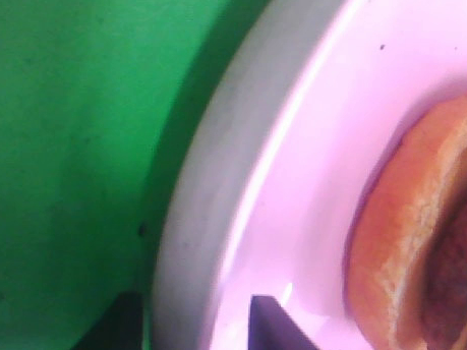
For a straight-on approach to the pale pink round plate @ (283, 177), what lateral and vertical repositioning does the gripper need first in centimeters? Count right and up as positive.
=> [+2.1, +3.1]
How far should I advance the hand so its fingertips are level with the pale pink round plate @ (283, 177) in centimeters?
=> 2.2
